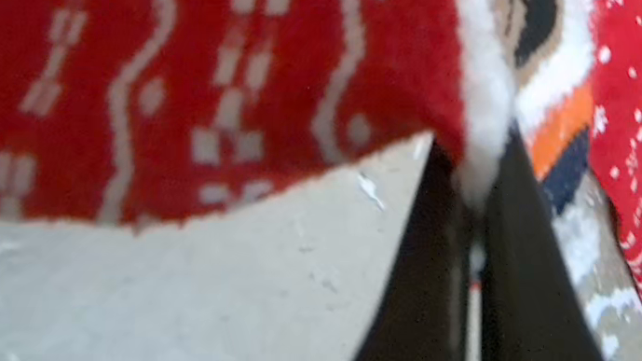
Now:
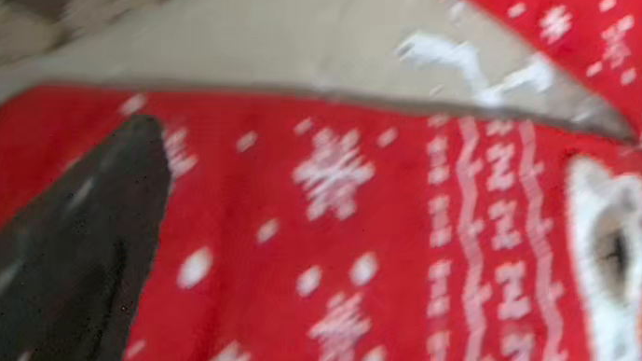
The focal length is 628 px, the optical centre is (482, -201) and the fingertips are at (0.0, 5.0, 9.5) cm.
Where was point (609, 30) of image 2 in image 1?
[633, 139]
